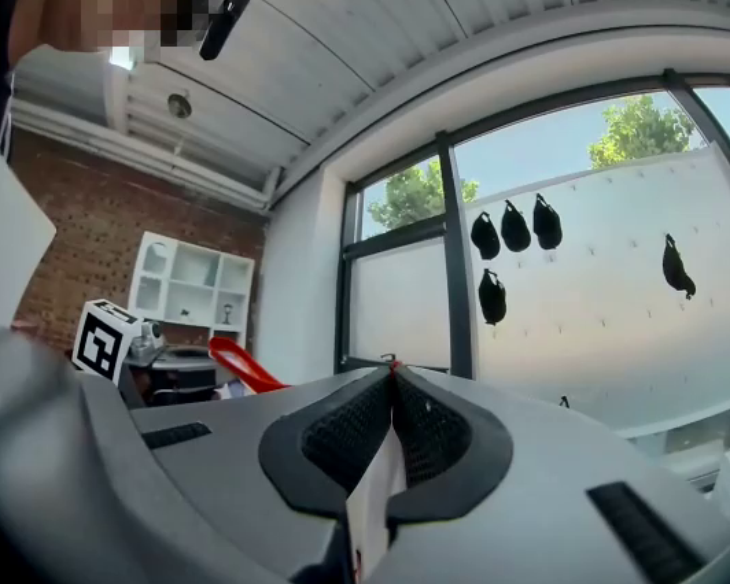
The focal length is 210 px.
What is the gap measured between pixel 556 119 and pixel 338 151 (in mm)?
1575

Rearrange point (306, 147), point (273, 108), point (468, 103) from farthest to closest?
point (306, 147) > point (273, 108) > point (468, 103)

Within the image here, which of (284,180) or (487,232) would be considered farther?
(284,180)

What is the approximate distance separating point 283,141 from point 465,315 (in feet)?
6.876

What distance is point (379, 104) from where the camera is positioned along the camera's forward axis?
1043mm

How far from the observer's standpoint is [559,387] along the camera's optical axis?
0.628 meters

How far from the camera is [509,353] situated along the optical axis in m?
0.805

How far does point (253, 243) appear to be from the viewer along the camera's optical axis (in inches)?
88.29

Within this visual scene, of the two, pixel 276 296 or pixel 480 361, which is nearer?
pixel 480 361

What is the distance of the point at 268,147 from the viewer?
168.7cm

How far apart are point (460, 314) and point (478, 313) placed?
103mm

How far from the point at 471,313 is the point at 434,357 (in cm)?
31.5

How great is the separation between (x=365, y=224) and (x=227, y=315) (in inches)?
60.15

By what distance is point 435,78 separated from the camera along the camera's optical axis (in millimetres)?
798

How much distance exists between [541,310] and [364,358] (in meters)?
1.088

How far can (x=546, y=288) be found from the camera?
2.336 feet

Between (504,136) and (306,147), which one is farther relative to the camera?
(306,147)

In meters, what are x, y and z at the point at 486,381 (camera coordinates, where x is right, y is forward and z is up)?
(0.562, 0.863, -0.446)

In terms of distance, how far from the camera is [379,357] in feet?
4.307

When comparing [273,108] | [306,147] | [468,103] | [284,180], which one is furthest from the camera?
[284,180]

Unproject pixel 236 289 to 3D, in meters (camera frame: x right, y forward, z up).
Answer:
(-1.235, 1.888, -0.002)

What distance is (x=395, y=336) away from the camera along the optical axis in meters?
1.241

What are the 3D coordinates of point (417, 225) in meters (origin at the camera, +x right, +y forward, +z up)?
(0.311, 1.167, 0.396)
